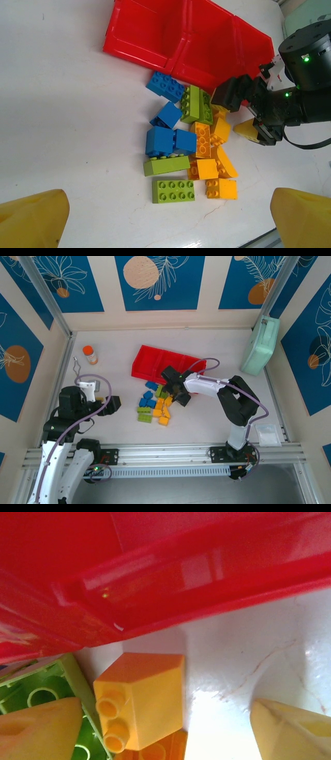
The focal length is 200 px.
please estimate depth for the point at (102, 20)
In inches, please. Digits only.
14.3
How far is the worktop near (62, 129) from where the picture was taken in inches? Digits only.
10.8
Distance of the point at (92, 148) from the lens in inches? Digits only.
11.2
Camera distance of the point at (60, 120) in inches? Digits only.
10.9
